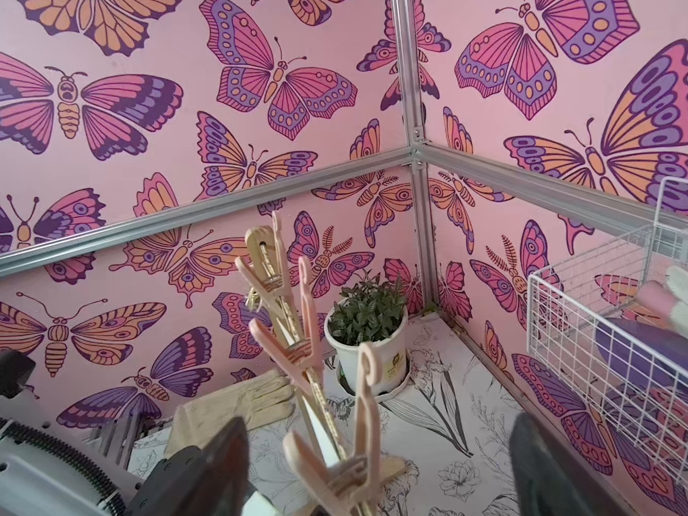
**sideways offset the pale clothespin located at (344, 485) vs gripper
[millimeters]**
Left: 13 mm

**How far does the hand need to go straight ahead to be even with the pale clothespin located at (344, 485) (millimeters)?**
13 mm

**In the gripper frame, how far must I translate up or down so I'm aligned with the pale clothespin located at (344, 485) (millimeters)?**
Down: 43 mm

